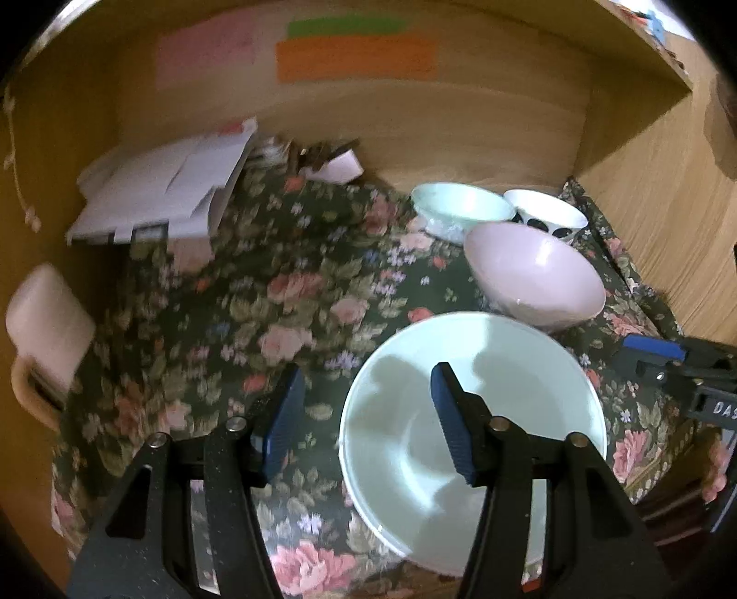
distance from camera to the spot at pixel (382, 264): 32 centimetres
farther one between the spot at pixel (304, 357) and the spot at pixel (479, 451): The spot at pixel (304, 357)
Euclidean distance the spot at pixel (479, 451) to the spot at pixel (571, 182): 57 centimetres
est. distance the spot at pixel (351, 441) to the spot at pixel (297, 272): 20 centimetres
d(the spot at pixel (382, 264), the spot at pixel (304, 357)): 14 centimetres
